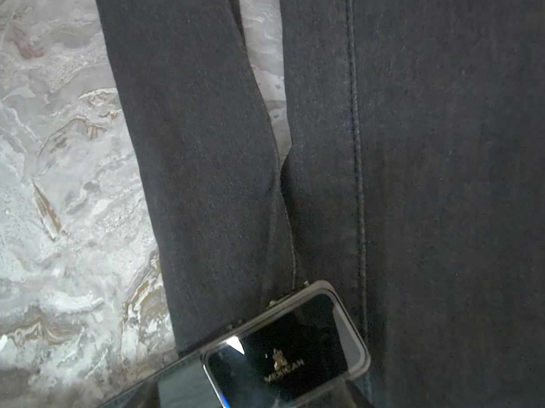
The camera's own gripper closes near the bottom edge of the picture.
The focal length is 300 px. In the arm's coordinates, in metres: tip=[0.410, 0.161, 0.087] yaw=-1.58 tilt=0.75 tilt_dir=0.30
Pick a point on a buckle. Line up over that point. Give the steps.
Buckle: pixel (281, 361)
Where the gripper would land: (275, 373)
Error right in the picture ≈ 0.003 m
Error up in the picture ≈ 0.005 m
Picture right, in the arm's axes = (cos(yaw), sin(yaw)) = (cos(-1.58), sin(-1.58)) = (-0.009, -1.000)
Picture up, in the arm's axes = (-sin(yaw), cos(yaw)) = (1.000, -0.009)
Move = error right × picture right + error up × picture up = 0.003 × (-0.009, -1.000) + 0.005 × (1.000, -0.009) = (0.005, -0.003) m
Target = tip + move = (0.410, 0.161) + (0.005, -0.003) = (0.415, 0.158) m
Length of the move = √(0.005² + (-0.003)²) = 0.006 m
Lined up before the move (within 0.02 m)? 0.006 < 0.02, so yes
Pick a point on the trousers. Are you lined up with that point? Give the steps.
Trousers: pixel (429, 202)
Where the gripper would land: (275, 373)
Error right in the picture ≈ 0.073 m
Error up in the picture ≈ 0.074 m
Picture right, in the arm's axes = (cos(yaw), sin(yaw)) = (cos(-1.58), sin(-1.58)) = (-0.009, -1.000)
Picture up, in the arm's axes = (-sin(yaw), cos(yaw)) = (1.000, -0.009)
Move = error right × picture right + error up × picture up = 0.073 × (-0.009, -1.000) + 0.074 × (1.000, -0.009) = (0.073, -0.074) m
Target = tip + move = (0.410, 0.161) + (0.073, -0.074) = (0.483, 0.087) m
Length of the move = √(0.073² + (-0.074)²) = 0.104 m
Lined up (within 0.02 m)? 0.104 ≥ 0.02, so no
